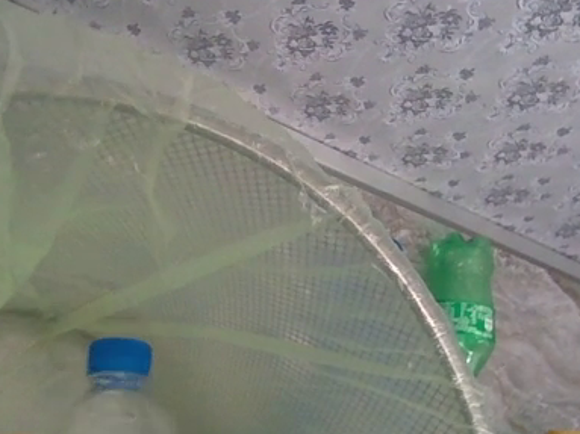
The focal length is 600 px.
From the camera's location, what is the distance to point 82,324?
1.176 feet

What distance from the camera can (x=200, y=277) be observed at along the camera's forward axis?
246 millimetres

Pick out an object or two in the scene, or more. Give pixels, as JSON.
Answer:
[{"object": "blue cap", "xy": [120, 357]}]

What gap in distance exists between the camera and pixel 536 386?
0.627 meters

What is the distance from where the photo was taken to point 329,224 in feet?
0.621

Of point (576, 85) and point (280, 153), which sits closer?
point (280, 153)

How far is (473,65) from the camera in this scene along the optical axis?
462 millimetres

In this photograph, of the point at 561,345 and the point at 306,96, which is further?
the point at 561,345

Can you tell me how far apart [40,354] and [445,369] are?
28.8cm

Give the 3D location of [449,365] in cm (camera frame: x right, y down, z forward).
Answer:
(5.2, 4.9, 19.4)

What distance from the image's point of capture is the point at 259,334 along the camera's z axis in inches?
10.03

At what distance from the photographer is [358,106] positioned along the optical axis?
53.1 centimetres

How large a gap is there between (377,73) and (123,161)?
1.148 ft

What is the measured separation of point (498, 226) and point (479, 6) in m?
0.333

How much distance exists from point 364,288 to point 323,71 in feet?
1.068

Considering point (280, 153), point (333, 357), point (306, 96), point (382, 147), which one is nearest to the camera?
point (280, 153)

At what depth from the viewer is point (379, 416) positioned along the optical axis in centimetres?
21.7

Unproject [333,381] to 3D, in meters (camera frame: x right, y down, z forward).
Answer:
(0.017, 0.065, 0.231)
